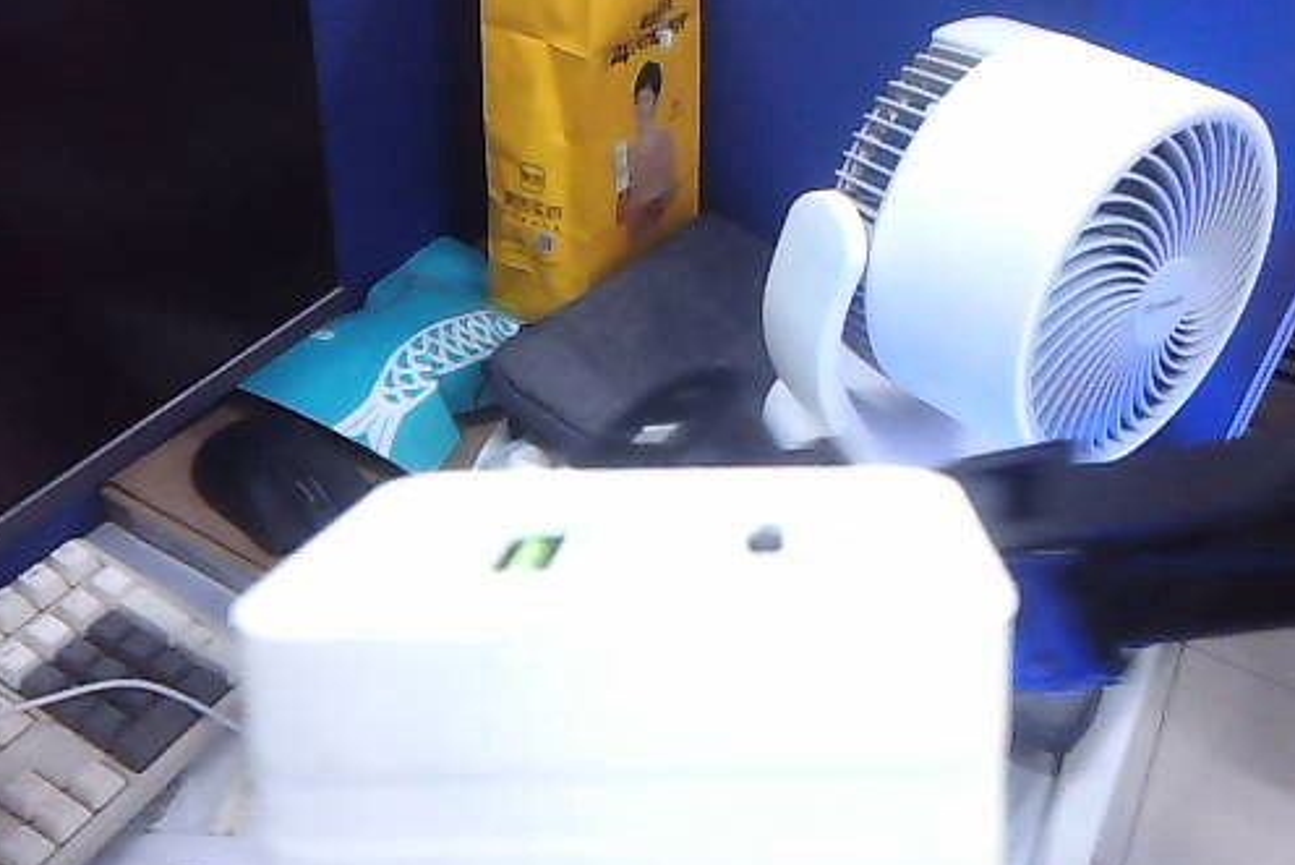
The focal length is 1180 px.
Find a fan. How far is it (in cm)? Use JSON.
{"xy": [1024, 267], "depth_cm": 50.4}
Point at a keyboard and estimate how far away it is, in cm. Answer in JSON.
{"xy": [37, 787], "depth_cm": 54.9}
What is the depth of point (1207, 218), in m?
0.57
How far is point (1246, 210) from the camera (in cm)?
58.7
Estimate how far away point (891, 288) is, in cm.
55.8
